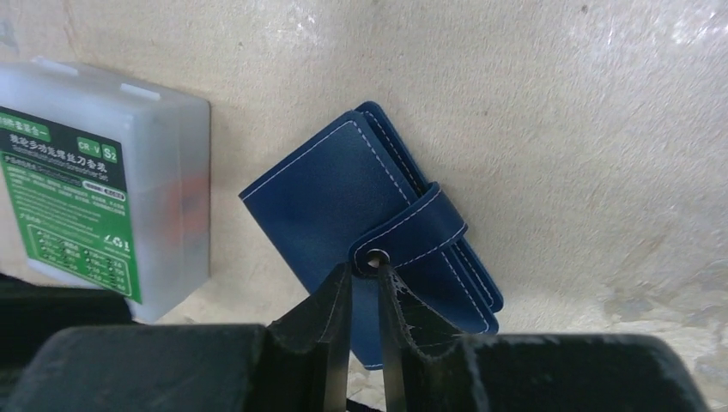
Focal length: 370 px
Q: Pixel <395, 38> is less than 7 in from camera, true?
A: yes
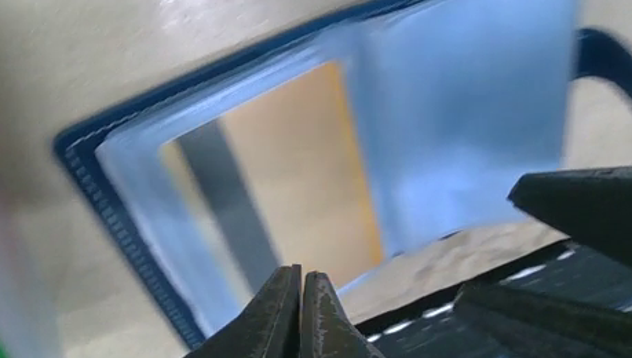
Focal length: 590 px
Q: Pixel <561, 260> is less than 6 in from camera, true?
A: no
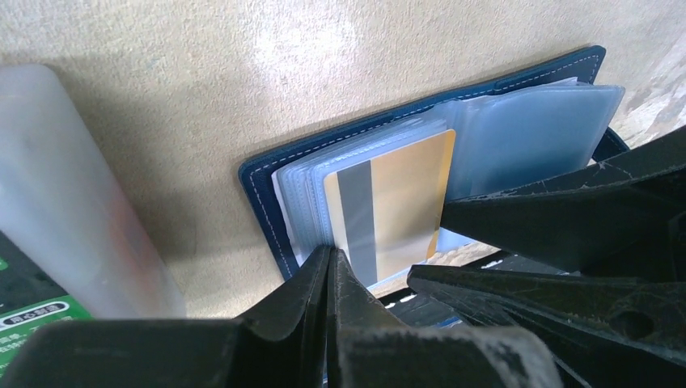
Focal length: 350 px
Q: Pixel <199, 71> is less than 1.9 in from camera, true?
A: no
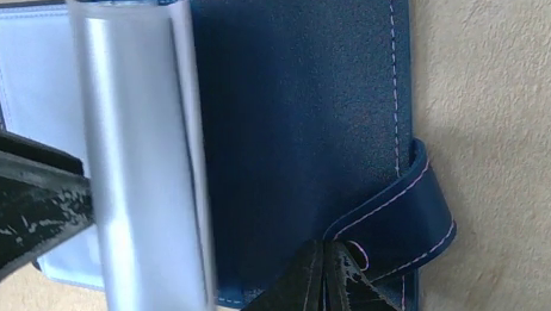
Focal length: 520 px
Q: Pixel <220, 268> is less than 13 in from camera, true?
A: yes
